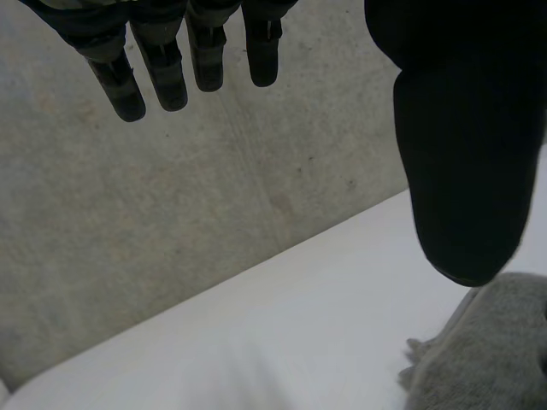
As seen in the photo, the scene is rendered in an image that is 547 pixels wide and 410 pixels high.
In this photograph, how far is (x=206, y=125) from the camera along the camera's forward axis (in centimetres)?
67.3

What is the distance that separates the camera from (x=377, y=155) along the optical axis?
813 mm

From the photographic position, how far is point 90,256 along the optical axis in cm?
62.1

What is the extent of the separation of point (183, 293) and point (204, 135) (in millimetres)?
324

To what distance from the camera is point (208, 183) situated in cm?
68.4

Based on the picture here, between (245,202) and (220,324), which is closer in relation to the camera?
(220,324)

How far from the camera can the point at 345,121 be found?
777mm

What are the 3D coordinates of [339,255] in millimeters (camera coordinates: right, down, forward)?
(122, 90, 628)

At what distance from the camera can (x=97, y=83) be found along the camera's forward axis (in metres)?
0.601

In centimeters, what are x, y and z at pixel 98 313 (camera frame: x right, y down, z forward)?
(-33.4, 20.2, 63.4)

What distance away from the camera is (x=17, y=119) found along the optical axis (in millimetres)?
567

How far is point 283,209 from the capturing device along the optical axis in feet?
2.440

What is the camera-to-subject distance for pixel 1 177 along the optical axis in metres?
0.565

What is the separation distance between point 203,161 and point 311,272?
305 millimetres

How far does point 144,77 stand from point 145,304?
17.25 inches

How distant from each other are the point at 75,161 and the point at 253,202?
342mm

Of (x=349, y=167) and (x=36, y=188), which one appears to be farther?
(x=349, y=167)

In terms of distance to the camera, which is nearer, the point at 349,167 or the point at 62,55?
the point at 62,55

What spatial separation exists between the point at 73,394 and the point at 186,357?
0.188 meters

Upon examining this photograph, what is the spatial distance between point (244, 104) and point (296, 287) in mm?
384

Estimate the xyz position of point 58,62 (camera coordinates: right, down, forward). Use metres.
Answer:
(-0.376, -0.253, 0.579)
